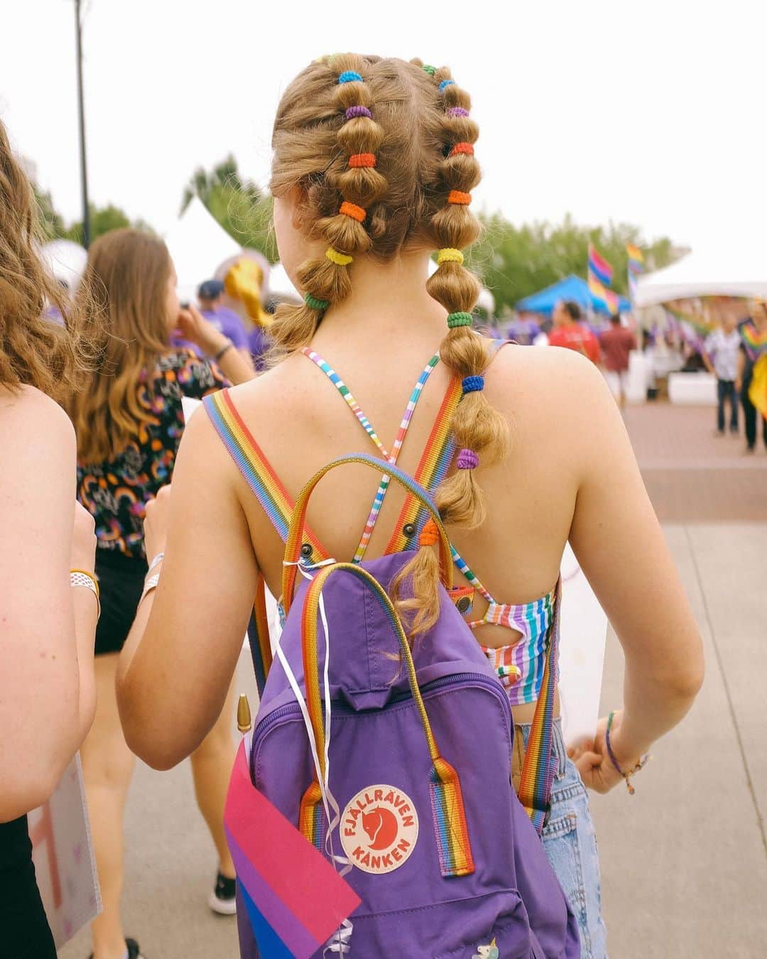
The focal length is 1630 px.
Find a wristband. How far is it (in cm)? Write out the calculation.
Position in the image: (615, 759)
Endpoints: (607, 717), (635, 790)
Span in the image = √((635 - 607)² + (790 - 717)²) = 78 px
Physical span ≈ 7.6 cm
Distance = focal length · physical span / span in the image = 1630 · 7.6 / 78 = 158.8 cm
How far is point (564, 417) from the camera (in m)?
1.30
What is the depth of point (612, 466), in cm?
131.6
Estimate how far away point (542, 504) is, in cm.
130.6
